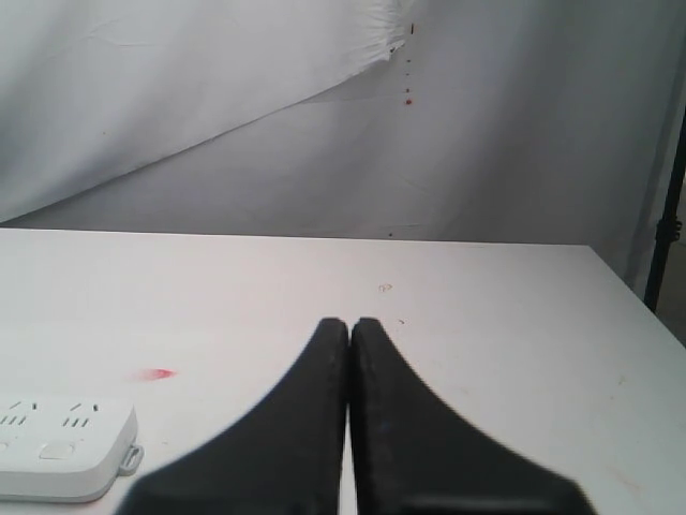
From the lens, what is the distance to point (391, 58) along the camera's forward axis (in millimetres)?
787

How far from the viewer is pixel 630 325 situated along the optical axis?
1.714 ft

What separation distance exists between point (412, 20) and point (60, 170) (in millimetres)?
596

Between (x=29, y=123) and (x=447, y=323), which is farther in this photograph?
(x=29, y=123)

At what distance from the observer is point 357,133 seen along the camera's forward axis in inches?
32.78

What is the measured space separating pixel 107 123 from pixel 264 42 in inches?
10.94

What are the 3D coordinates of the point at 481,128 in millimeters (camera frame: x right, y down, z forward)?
(218, -166, 826)

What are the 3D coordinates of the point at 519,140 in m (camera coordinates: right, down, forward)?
(0.278, -0.149, 0.833)

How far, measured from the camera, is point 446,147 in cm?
83.9

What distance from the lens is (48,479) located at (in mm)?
324

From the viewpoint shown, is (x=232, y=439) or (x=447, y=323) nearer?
(x=232, y=439)

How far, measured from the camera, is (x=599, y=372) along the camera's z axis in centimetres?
45.4

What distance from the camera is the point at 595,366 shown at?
1.513 ft

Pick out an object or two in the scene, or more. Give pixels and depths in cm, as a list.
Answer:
- power strip [59,435]: 34.5 cm
- dark pole [667,215]: 81.9 cm

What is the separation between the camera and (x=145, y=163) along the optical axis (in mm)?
853

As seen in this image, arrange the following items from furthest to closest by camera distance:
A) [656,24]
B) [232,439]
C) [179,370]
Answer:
1. [656,24]
2. [179,370]
3. [232,439]

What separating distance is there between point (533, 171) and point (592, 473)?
1.900ft

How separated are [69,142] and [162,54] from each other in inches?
8.30
